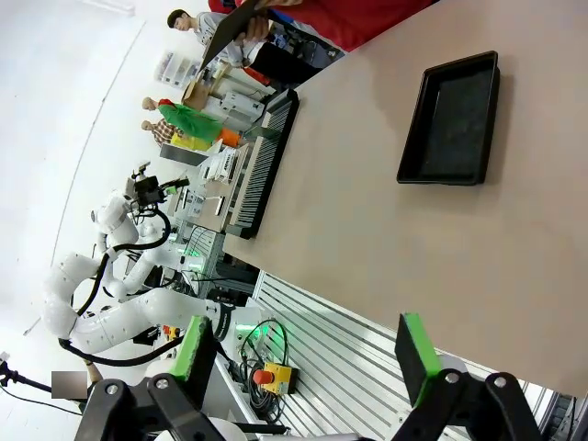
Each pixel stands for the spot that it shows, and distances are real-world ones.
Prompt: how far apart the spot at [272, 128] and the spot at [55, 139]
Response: 5.06 m

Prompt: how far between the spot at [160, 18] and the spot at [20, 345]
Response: 5.64 m

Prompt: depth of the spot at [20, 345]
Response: 3.25 m

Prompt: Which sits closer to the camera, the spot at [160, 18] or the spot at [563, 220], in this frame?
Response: The spot at [563, 220]

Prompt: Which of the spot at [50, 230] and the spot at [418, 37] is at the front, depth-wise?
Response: The spot at [418, 37]

